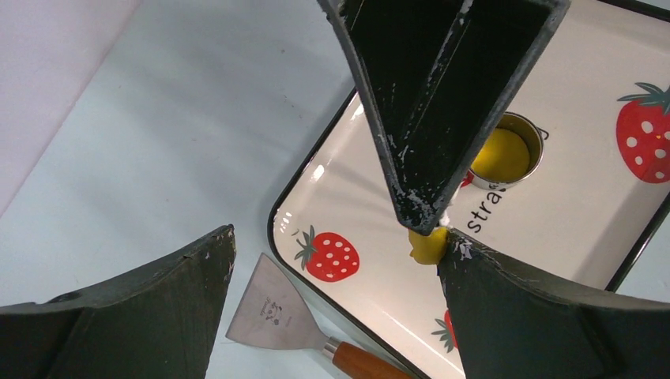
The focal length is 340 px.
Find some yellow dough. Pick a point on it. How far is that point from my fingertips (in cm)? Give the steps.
Where the fingertips would meet: at (333, 233), depth: about 14.9 cm
Yellow dough: at (501, 163), depth: about 28.7 cm
Forward = object depth - fingertip depth = 28.7 - 14.9 = 13.8 cm
Right of the fingertips: about 14.1 cm
Down from the fingertips: about -4.1 cm
Straight-line distance = sqrt(forward^2 + right^2 + down^2) = sqrt(13.8^2 + 14.1^2 + (-4.1)^2) = 20.2 cm
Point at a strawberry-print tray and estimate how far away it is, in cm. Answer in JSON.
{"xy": [577, 213], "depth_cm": 27.1}
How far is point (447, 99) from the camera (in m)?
0.109
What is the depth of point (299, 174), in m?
0.332
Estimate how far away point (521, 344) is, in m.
0.080
